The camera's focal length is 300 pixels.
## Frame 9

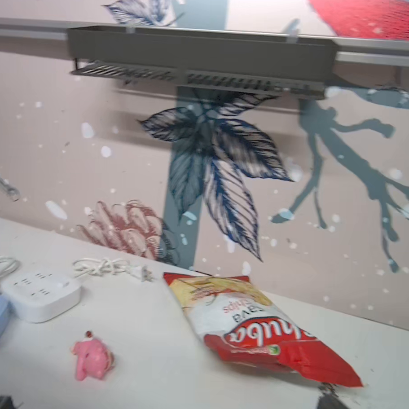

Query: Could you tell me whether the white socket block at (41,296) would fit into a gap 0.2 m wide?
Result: Yes.
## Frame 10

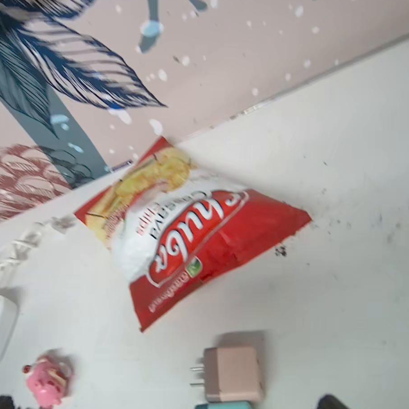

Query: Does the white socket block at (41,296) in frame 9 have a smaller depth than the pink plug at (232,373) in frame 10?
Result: No.
